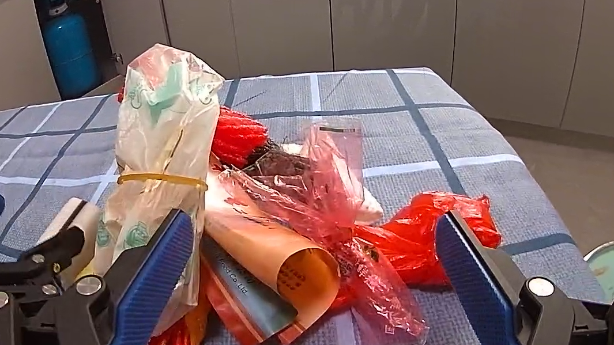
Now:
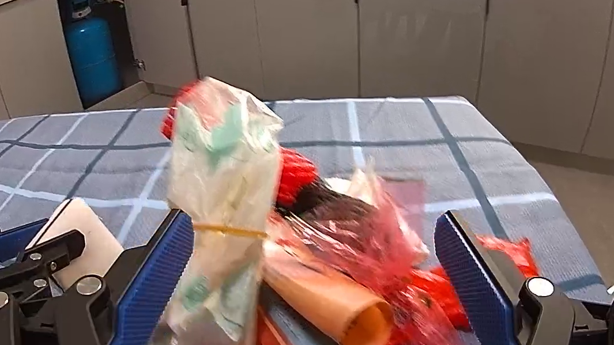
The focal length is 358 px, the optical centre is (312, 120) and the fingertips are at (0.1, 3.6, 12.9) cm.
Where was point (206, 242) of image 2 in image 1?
[144, 190]
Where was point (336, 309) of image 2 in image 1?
[279, 260]
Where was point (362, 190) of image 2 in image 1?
[309, 148]
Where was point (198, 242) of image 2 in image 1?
[137, 191]
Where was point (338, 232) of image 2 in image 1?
[281, 185]
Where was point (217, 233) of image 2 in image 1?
[155, 181]
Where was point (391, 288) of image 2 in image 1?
[334, 239]
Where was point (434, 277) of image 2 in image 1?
[385, 233]
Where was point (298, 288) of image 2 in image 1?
[241, 240]
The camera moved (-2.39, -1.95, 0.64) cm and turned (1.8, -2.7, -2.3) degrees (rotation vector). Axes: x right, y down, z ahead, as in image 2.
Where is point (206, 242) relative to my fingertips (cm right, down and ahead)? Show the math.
In image 1: (144, 190)
Lens distortion: significant, but it mostly cancels in the depth
Without the rotation = (144, 190) rotated by (-1.8, 2.7, 2.3) degrees = (160, 194)
Parallax in y = 194 - 242 = -48 px
Pixels from centre = 194 - 120 = 74 px
Depth = (focal length * move down - pixels from centre * move ahead) / parallax = (358 * (-1.95) - 74 * 0.64) / (-48) = (-698.1 - 47.36) / (-48) = -745.46 / (-48) = 15.5 cm
Right of the camera ~ -5.0 cm
Down from the camera ~ 5.7 cm
Offset = (right, down, depth) - fingertips = (-5.0, 5.7, 15.5) - (0.1, 3.6, 12.9) = (-5.1, 2.1, 2.6) cm
Between the fingers? no
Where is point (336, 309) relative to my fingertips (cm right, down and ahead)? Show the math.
In image 1: (279, 260)
Lens distortion: too large to triangulate
Depth by eye ~ 13.9 cm
Right of the camera ~ 1.1 cm
Down from the camera ~ 8.1 cm
Offset = (right, down, depth) - fingertips = (1.1, 8.1, 13.9) - (0.1, 3.6, 12.9) = (1.0, 4.5, 1.0) cm
Between the fingers? no
